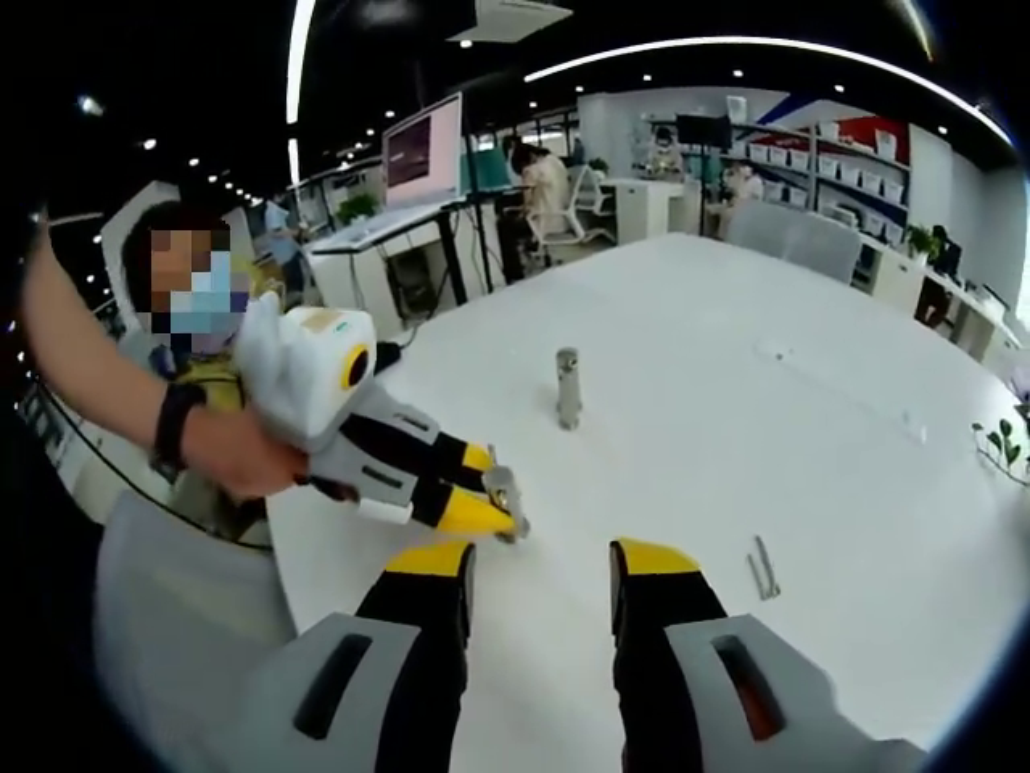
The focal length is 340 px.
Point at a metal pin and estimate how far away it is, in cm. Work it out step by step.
Position in the image: (570, 401)
Opposite edges: (569, 348), (569, 429)
Span in pixels = 429 − 348 = 81 px
Physical span ≈ 7.5 cm
Depth = focal length × physical span / span in pixels = 340 × 7.5 / 81 = 31.5 cm
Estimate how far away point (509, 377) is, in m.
0.40
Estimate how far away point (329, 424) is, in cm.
15.8
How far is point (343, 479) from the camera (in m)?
0.16
